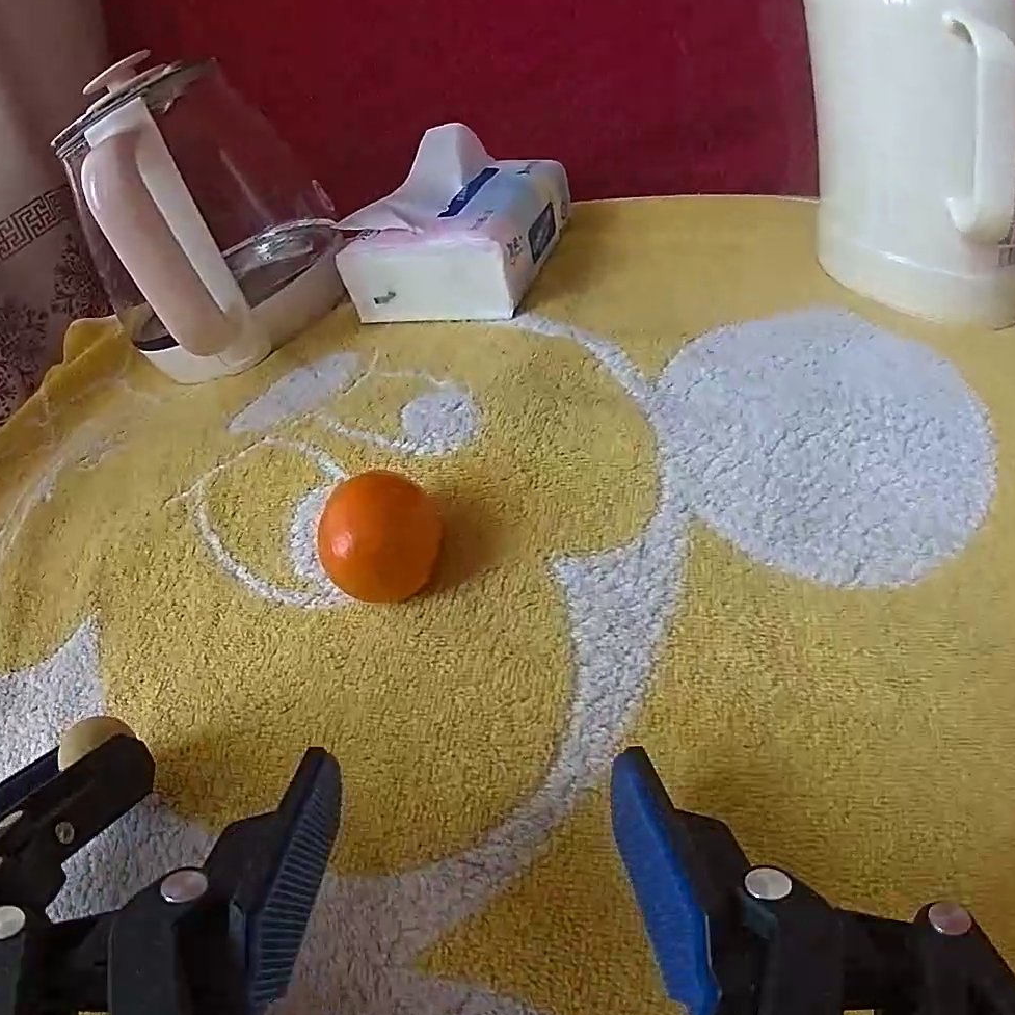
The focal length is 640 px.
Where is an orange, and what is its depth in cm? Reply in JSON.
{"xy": [381, 525], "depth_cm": 18.1}
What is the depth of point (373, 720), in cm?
17.5
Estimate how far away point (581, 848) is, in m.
0.139
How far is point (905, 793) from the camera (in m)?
0.121
